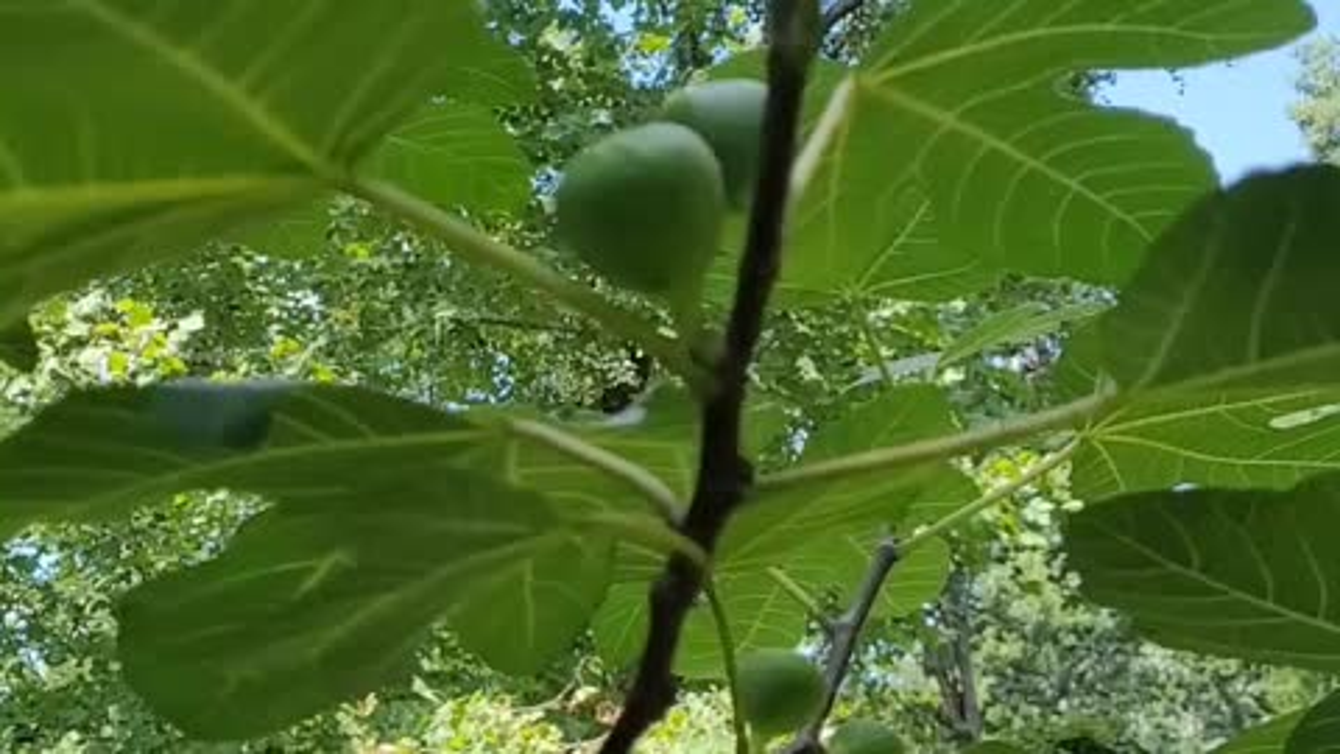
1. If I'm looking through this camera, how far away is the large green leaf at (x=358, y=599), in cm? Round it. Just the number.
73
2. Depth reading at the thin stem at (x=529, y=272), in cm? Round it. Just the number.
68
3. Is it more than 100 cm from the camera to the green fig at (x=646, y=210)?
No.
4. What is the Euclidean distance between the thin stem at (x=529, y=272) and the large green leaf at (x=358, y=599), in cm? Round it. Just the number.
10
5. distance camera pixel (x=18, y=289)
I need it in cm. Round it. Just the number.
68
